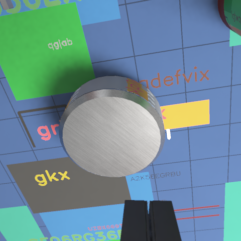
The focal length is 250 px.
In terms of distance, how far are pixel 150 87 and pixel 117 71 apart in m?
0.031

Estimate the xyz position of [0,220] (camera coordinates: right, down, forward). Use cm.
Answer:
(-14.5, 12.0, 30.9)

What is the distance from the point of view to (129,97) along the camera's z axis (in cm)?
17.9

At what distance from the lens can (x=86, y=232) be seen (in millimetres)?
316

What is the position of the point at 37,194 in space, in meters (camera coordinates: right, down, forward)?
(-0.092, 0.082, 0.283)

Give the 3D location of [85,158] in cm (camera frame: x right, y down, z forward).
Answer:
(-2.9, 3.2, 20.8)

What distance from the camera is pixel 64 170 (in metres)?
0.263

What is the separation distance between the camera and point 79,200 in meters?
0.285

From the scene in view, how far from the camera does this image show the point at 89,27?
18.8 cm

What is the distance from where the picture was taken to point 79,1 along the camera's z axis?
0.179 metres

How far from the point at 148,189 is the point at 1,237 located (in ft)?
0.671

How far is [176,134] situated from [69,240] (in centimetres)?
20.6

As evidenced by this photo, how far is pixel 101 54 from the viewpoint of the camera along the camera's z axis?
0.198m

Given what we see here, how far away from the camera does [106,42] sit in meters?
0.193

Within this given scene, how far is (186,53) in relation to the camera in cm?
19.4
